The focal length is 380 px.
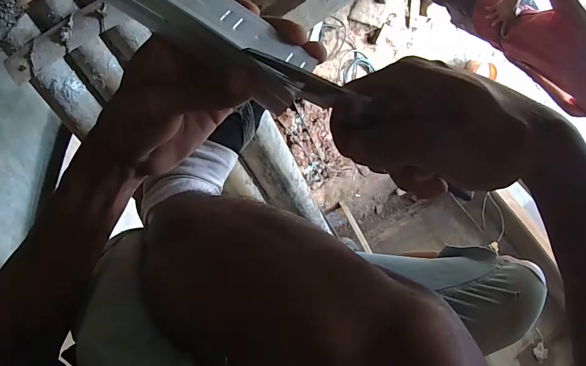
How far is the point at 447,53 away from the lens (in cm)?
242.0

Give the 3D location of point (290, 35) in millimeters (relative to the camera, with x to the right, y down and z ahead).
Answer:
(0, -94, 230)

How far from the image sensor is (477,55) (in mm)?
2503

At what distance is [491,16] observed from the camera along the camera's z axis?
4.096 feet

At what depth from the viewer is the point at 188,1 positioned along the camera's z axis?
0.208 meters

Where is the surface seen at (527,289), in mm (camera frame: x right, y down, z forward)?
(286, 118, 382)

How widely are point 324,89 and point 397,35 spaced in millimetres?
2235

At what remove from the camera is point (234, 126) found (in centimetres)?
42.6

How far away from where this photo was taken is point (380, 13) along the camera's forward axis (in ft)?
6.607

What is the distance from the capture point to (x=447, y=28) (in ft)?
7.442

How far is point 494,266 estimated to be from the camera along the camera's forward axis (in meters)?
0.411

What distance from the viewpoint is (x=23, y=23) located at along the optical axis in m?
0.303

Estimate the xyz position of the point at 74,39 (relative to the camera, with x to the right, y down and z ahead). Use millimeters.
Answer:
(-220, -155, 330)
